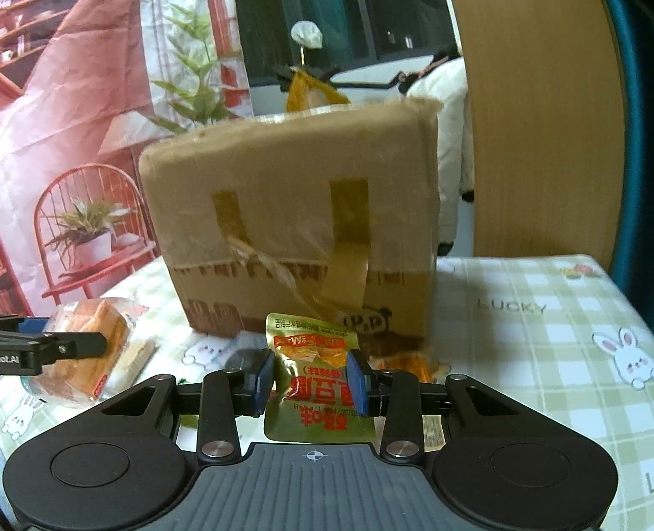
How far back from the lens is the gold snack pouch at pixel (315, 377)? Round it. Tell me briefly.
Answer: I'd say 5 inches.
How far would I have to move to get from the gold snack pouch at pixel (315, 377) to the surface at (318, 249) in a straight line? Round it. Tell me briefly.
Answer: Estimated: 6 inches.
How far does the surface at (195, 184) lie from the point of view of this shot? Round it. Tell me briefly.
Answer: 10 inches from the camera.
Who's farther from the camera here, the surface at (239, 396) or the surface at (418, 493)? Tell me briefly.
Answer: Farther: the surface at (239, 396)
How far does the surface at (318, 249) lie from the point of view of this shot? Round it. Tell me briefly.
Answer: About 10 inches from the camera.
